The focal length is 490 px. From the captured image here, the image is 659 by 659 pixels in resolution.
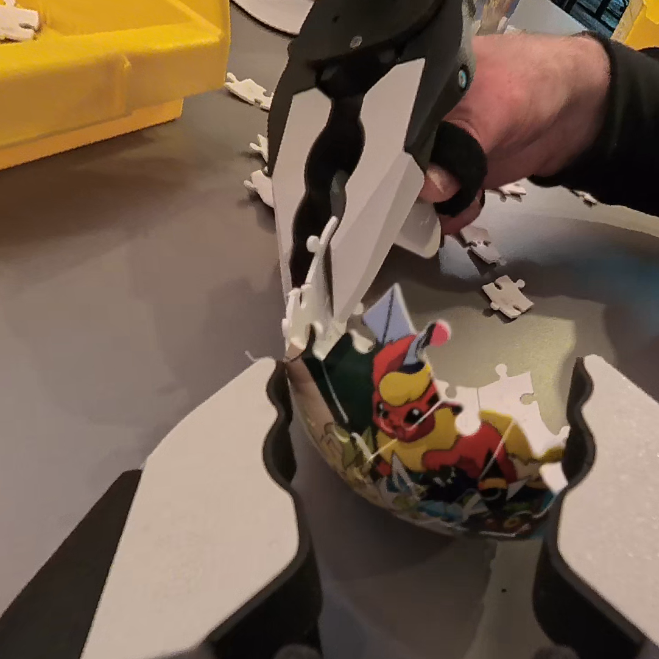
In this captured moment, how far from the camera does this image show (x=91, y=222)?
24.0 centimetres

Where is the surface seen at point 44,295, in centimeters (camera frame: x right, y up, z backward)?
(-9.9, 0.9, -20.9)

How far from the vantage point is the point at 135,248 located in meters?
0.237

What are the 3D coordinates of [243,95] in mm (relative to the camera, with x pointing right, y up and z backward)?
(-45, 139, -344)

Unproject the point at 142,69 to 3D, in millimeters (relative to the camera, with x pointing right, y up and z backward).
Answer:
(-72, 106, -246)

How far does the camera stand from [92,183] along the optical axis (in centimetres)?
25.7

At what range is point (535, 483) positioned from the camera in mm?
110

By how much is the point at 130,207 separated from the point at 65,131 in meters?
0.034

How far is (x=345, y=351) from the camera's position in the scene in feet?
0.400

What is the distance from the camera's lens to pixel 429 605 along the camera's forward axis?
0.157m

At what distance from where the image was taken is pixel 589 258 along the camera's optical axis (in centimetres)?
35.5

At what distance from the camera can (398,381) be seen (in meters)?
0.118

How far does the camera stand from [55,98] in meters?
0.222
